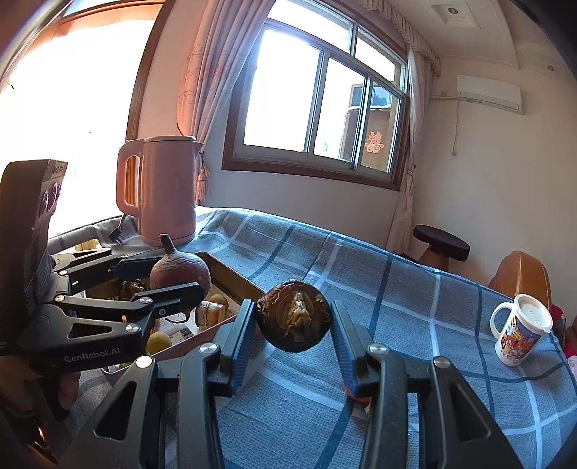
Using a depth slice that isolates whichever of the pink kettle and the dark wrinkled fruit near 293,313 is nearer, would the slice exclude the dark wrinkled fruit near 293,313? Answer: no
To make space for a caption beside the pink kettle, away from the dark wrinkled fruit near 293,313, should the image be padded on the left or right edge? Answer: left
Which direction, right or left, in the image should the pink kettle be carried to place it onto the dark wrinkled fruit near 293,313? Answer: right
